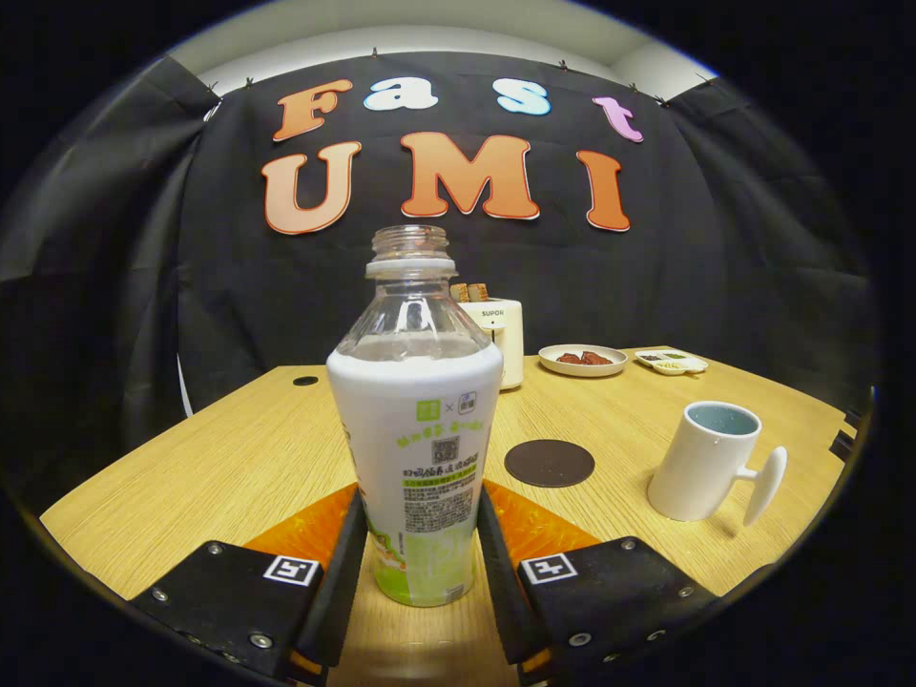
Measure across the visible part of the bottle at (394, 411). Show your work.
Real size ≈ 4.8 cm
Edge pixels: (336, 404), (490, 424)
Size in the image = √((490 − 336)² + (424 − 404)²) = 155 px
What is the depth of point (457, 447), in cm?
9.0
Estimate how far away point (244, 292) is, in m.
0.726
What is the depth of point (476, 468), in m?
0.101
